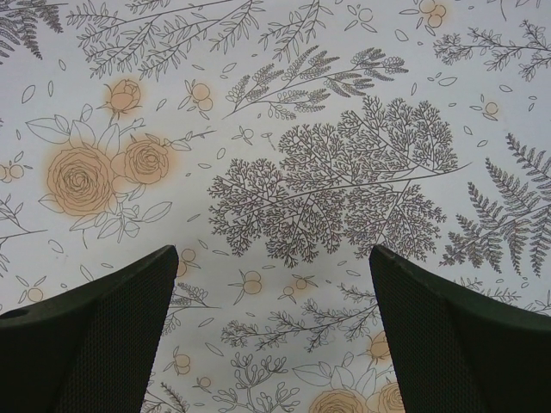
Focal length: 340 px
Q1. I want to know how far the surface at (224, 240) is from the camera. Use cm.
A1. 20.6 cm.

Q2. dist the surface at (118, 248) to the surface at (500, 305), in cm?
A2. 19.4 cm.

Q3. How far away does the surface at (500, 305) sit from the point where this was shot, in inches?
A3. 3.3 in.

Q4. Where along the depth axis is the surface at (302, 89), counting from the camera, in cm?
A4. 19.9 cm.

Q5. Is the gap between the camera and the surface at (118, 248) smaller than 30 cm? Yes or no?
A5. Yes.

